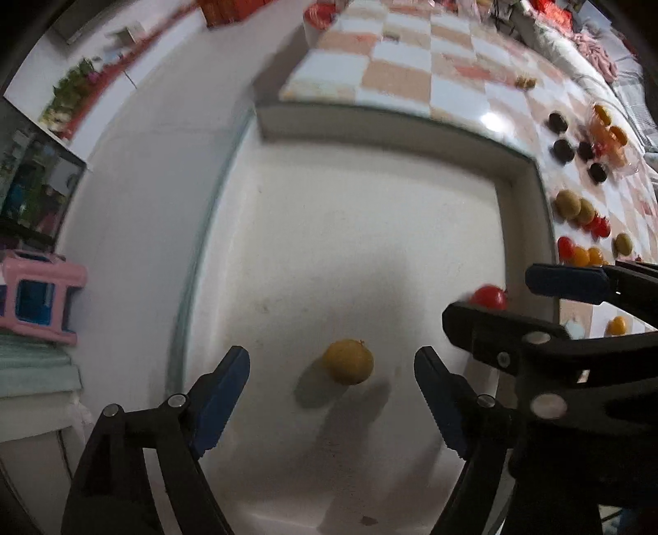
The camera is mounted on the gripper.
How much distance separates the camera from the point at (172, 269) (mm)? Depth: 155 mm.
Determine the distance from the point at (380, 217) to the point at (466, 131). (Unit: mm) Around 91 mm, point to point.
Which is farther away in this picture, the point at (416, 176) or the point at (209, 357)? Looks like the point at (416, 176).
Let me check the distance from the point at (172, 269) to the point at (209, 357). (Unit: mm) About 69 mm apart.
